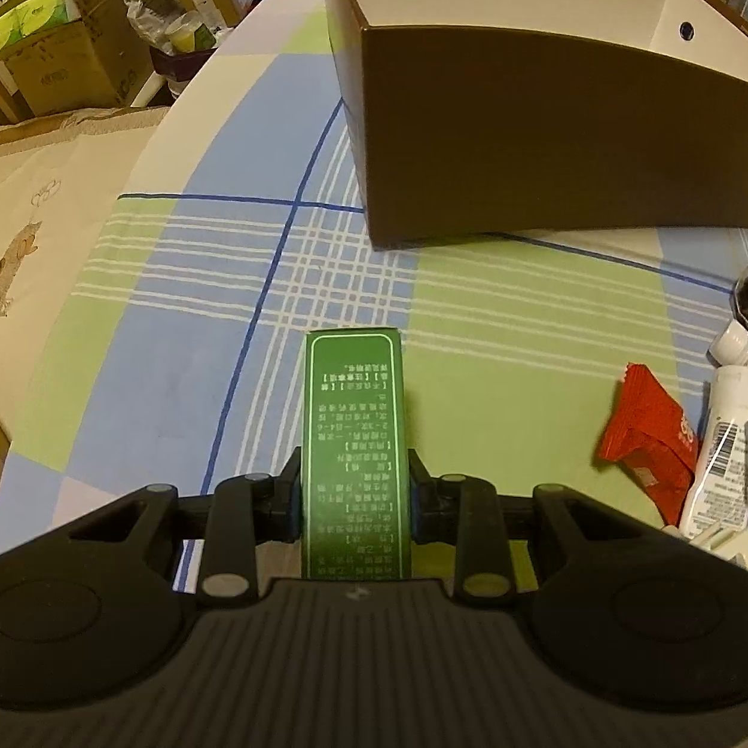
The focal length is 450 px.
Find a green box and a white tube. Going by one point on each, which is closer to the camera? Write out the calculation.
Green box: at (354, 420), depth ≈ 12.3 cm
White tube: at (716, 498), depth ≈ 14.5 cm
Compare the depths: 12.3 < 14.5
Answer: green box
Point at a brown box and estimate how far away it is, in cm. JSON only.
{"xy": [510, 101], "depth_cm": 14.1}
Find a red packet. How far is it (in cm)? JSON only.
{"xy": [649, 436], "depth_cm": 14.9}
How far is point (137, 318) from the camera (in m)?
0.21
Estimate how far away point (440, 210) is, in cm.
20.0
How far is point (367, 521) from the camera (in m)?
0.11
